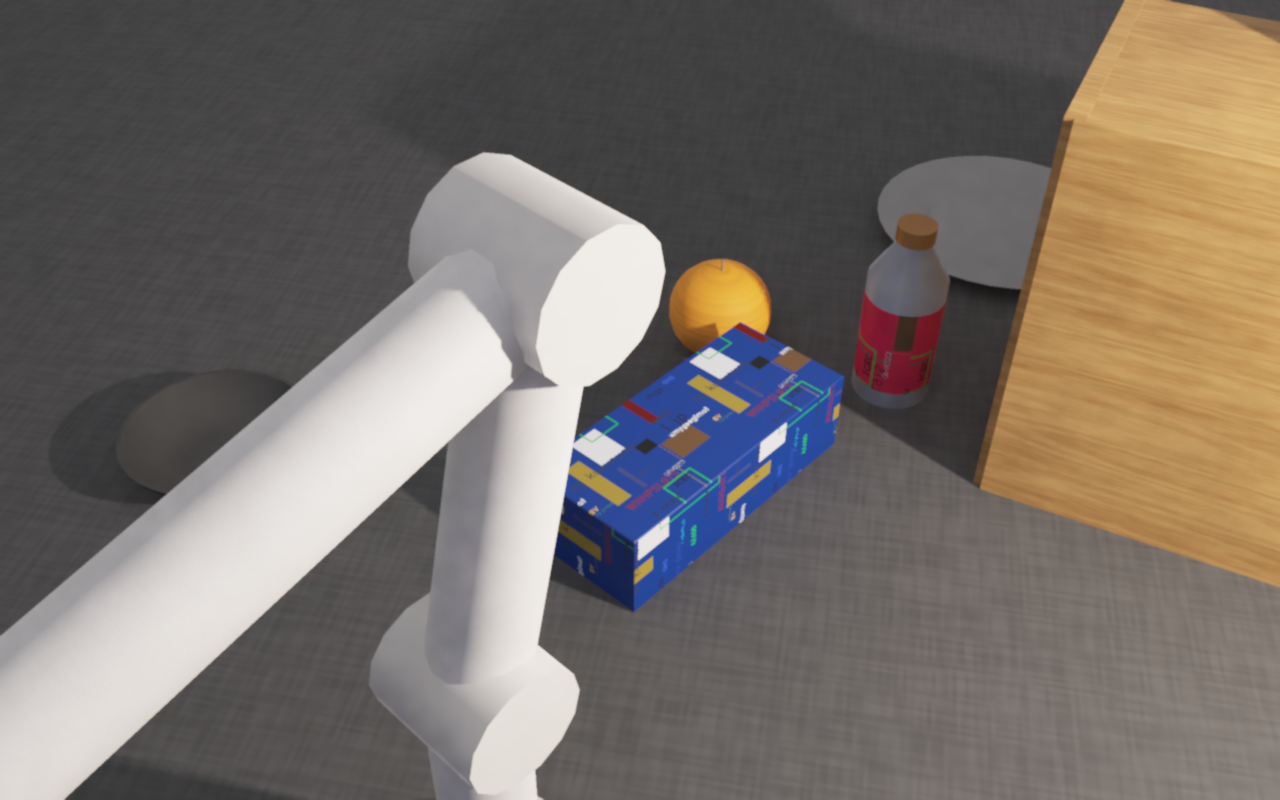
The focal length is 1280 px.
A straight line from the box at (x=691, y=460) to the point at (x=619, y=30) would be 83.9cm long.
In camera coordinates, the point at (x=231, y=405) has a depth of 100.1cm.
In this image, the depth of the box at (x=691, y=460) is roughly 87.6cm.
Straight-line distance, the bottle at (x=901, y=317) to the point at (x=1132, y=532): 22.6cm.
